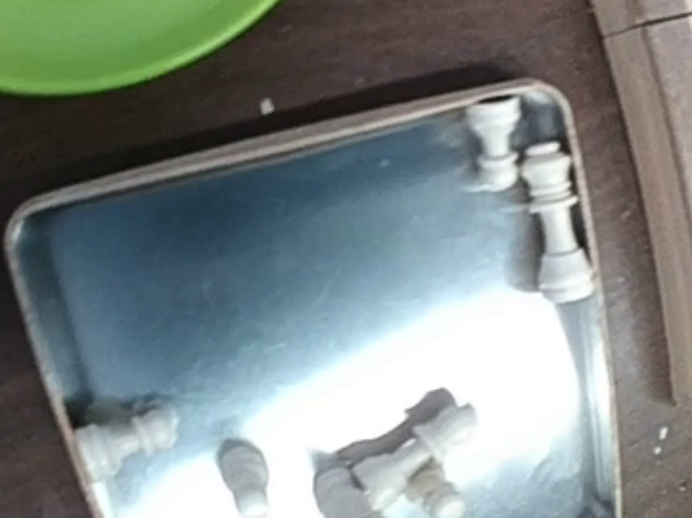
the spot at pixel column 56, row 108 distance to camera (cm) = 16.6
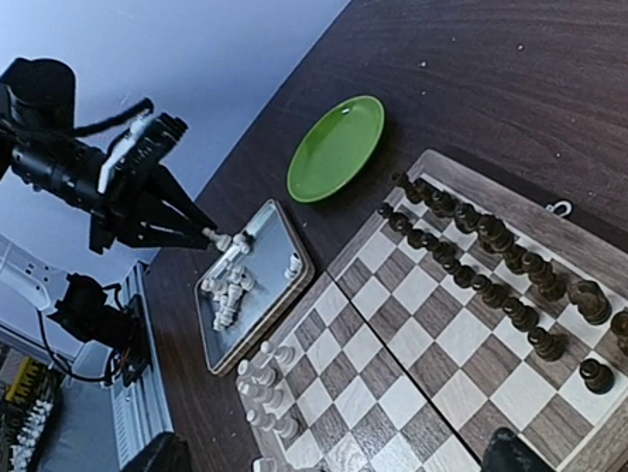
the spot at pixel column 473, row 407 distance to camera (cm) = 26.2
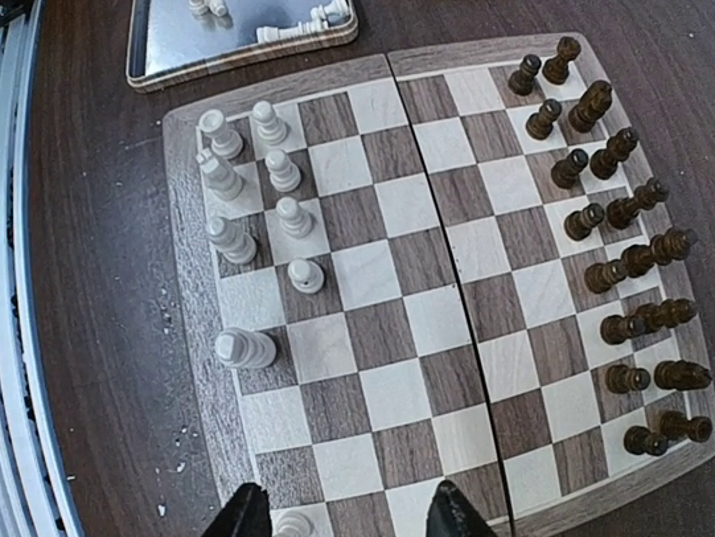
the spot at pixel column 249, row 191 distance to camera (cm) = 23.6
